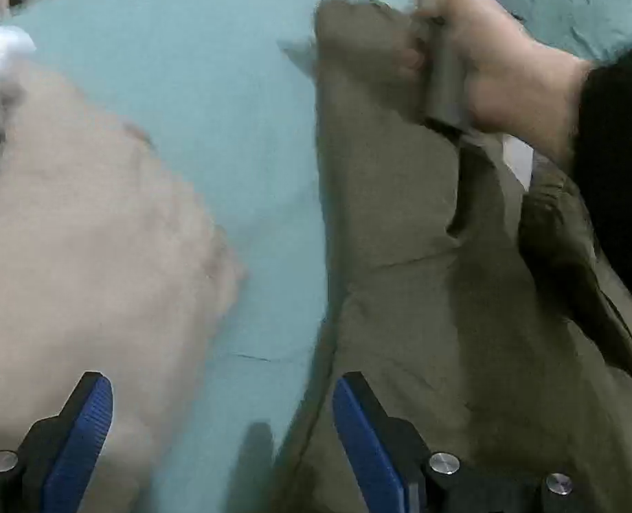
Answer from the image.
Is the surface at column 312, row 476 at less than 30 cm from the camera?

Yes.

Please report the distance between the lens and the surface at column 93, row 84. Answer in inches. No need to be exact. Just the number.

10

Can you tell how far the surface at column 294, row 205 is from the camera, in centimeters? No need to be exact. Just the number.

24

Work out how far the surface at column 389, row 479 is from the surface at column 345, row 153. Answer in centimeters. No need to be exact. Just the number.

20

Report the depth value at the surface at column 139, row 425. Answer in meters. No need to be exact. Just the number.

0.12

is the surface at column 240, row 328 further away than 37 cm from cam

No.

